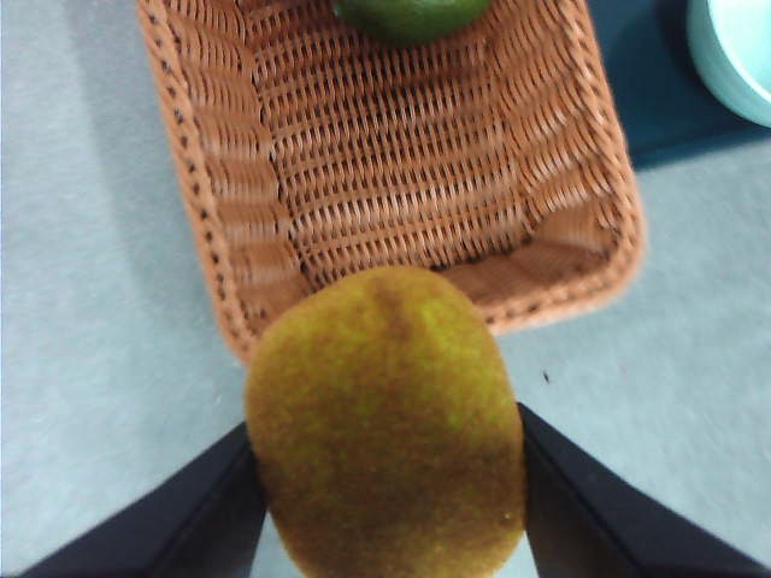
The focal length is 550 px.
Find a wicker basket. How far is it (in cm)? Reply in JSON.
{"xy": [335, 153], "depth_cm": 29.9}
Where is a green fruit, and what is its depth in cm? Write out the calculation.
Position in the image: (405, 23)
Opposite edges: (346, 22), (469, 22)
Apparent size = 469 − 346 = 123 px
Real size ≈ 6.2 cm
Distance from the camera = focal length × real size ÷ apparent size = 550 × 6.2 ÷ 123 = 27.7 cm
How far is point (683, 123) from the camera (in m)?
0.312
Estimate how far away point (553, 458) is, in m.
0.095
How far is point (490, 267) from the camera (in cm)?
28.7
